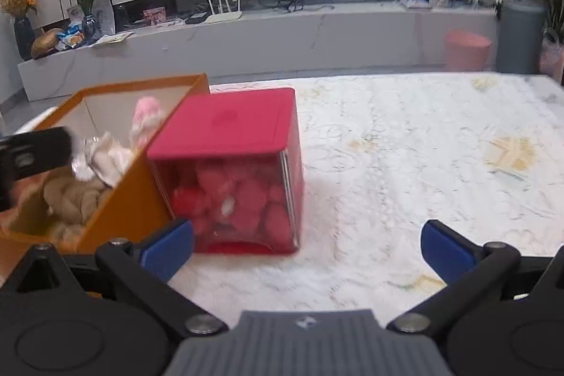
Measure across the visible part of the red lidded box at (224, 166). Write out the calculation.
Actual size ≈ 16.0 cm
Edge pixels: (219, 92), (231, 252)
Size in the image = √((231 - 219)² + (252 - 92)²) = 160 px
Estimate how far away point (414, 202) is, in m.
0.365
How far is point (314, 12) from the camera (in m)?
1.673
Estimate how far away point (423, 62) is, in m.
1.749
